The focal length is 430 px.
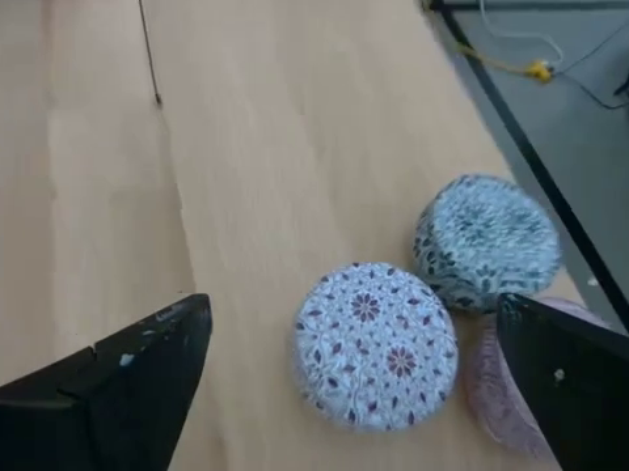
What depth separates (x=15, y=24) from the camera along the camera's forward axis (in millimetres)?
427

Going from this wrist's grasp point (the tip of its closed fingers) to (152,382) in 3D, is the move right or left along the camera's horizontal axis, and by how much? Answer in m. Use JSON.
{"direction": "left", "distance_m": 0.039}

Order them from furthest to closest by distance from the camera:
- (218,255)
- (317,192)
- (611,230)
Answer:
1. (611,230)
2. (317,192)
3. (218,255)

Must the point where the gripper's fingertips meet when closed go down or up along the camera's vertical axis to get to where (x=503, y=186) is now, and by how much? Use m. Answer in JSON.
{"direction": "up", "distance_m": 0.042}

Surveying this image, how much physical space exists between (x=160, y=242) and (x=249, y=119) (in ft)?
0.530

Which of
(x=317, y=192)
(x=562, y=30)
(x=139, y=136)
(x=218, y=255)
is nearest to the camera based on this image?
(x=218, y=255)

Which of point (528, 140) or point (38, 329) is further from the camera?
point (528, 140)

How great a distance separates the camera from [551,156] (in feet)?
5.630

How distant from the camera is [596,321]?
17.4cm

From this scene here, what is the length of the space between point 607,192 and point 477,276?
6.136 ft

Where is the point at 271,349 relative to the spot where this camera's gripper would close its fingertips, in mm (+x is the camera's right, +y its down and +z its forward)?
(-28, 30, 73)

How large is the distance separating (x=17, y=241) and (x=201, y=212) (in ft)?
0.711

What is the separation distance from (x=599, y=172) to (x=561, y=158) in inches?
6.58

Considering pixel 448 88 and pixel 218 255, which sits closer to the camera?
pixel 218 255

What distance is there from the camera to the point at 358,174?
0.235 metres

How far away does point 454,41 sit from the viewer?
195.7 cm

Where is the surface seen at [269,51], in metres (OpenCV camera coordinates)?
(-0.029, -0.116, 0.267)

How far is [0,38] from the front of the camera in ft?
1.364

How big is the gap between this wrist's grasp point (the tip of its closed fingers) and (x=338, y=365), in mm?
45

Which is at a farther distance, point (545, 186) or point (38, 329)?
point (545, 186)

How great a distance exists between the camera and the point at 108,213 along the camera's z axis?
354 mm

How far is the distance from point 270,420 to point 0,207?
0.308 m

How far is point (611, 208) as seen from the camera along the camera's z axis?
164.4 cm

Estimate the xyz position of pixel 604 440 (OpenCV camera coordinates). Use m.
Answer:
(0.050, 0.035, 0.072)

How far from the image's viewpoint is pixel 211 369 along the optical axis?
0.175m

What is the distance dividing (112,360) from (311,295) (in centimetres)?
9.6

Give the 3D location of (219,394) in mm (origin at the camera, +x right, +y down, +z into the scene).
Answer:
(-39, 65, 171)
